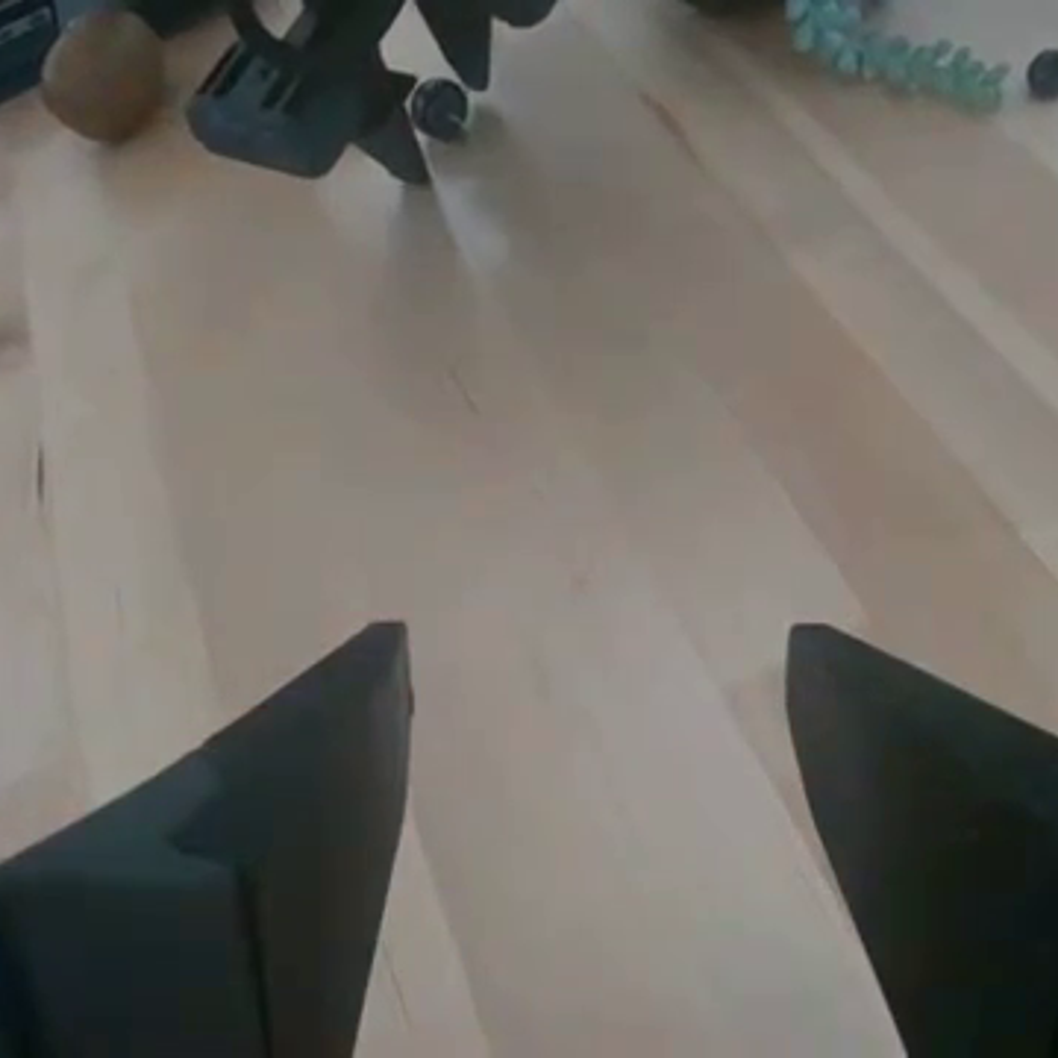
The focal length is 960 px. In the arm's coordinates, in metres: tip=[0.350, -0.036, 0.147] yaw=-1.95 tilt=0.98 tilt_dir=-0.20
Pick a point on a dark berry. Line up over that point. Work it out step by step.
Dark berry: at (1047, 74)
Going straight down, the gripper lands at: (706, 945)
Gap right in the image ≈ 0.152 m
Gap up in the image ≈ 0.274 m
Image right, in the arm's axes = (cos(yaw), sin(yaw)) = (cos(-1.95), sin(-1.95)) = (-0.370, -0.929)
Image up, in the arm's axes = (-sin(yaw), cos(yaw)) = (0.929, -0.370)
Move = gap right * image right + gap up * image up = 0.152 * (-0.370, -0.929) + 0.274 * (0.929, -0.370) = (0.198, -0.243) m
Goal = tip + move = (0.350, -0.036) + (0.198, -0.243) = (0.548, -0.279) m
Length of the move = sqrt(0.198^2 + (-0.243)^2) = 0.313 m
Lined up before moving (within 0.02 m)? 0.313 >= 0.02, so no
